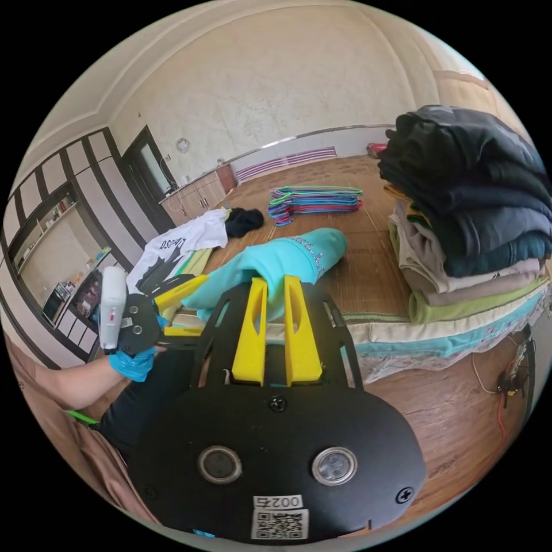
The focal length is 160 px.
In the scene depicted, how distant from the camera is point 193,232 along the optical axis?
0.71 m

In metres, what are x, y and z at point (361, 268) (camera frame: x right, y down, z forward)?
(0.219, -0.029, 0.394)

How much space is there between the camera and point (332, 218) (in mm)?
614

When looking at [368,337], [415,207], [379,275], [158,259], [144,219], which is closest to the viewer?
[415,207]

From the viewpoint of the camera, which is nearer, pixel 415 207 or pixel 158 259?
pixel 415 207

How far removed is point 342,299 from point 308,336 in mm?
304

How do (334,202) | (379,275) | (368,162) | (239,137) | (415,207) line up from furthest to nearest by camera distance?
(239,137)
(368,162)
(334,202)
(379,275)
(415,207)

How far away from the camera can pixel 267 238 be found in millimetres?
648

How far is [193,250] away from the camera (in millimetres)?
653

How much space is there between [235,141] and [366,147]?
1773mm

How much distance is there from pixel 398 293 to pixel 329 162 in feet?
6.18

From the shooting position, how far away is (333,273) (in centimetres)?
41.0

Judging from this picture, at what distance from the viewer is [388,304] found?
0.30 meters

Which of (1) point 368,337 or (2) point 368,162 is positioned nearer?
(1) point 368,337

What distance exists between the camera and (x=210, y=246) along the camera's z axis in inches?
27.11

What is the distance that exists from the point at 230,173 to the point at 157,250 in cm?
181.6

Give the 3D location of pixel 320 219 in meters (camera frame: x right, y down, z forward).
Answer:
(0.176, -0.250, 0.636)

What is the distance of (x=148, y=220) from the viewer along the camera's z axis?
9.056 ft

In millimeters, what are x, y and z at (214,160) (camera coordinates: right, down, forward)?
(-989, -1846, 1997)

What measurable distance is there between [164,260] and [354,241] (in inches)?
33.65

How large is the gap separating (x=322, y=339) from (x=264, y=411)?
0.04 meters

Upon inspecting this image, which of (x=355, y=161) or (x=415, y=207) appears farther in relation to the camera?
(x=355, y=161)

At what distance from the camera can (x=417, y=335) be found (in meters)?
0.24
